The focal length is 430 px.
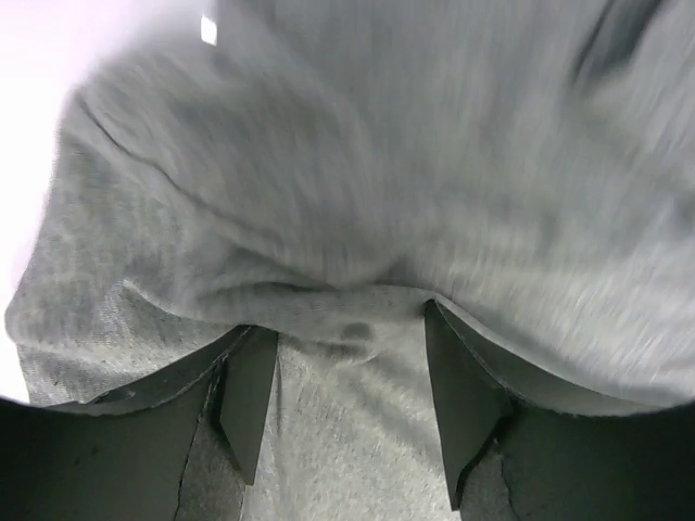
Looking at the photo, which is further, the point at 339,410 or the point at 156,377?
the point at 339,410

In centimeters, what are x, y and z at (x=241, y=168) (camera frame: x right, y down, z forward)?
(-3.2, -2.7, 12.3)

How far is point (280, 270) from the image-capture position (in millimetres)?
135

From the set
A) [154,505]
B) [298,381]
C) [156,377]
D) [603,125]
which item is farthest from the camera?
[298,381]

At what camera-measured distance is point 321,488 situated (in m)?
0.184

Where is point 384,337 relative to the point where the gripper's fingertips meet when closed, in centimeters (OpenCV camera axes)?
(1.3, 0.8, 0.2)

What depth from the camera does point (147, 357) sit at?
0.142 m

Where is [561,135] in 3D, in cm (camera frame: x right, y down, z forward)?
(6.3, -3.9, 12.8)

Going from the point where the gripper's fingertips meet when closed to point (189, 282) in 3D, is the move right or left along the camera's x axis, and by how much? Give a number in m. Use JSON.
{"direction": "left", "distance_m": 0.050}

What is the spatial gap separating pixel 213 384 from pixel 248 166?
0.215ft

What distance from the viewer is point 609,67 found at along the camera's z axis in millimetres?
120

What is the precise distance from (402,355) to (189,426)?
100mm

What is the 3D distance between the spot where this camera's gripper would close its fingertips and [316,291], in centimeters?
1.7

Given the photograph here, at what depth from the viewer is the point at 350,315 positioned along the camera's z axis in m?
0.141

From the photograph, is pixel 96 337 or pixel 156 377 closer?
pixel 156 377

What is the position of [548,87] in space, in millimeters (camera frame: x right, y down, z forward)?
(56, -50, 121)

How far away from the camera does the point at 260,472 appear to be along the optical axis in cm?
17.4

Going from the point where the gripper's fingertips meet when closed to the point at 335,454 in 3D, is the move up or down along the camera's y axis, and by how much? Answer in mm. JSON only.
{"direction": "down", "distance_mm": 61}

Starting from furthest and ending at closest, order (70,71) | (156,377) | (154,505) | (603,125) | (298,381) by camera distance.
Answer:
(298,381), (603,125), (70,71), (156,377), (154,505)

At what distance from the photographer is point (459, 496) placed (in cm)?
10.1

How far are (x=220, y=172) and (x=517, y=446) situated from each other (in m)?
0.101

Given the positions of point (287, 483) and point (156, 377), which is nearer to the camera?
point (156, 377)

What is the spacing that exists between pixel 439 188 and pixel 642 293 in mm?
99

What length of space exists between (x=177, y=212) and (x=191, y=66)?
4.1 centimetres

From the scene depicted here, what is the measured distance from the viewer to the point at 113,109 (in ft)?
0.364

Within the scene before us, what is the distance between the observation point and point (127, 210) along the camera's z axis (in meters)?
0.125
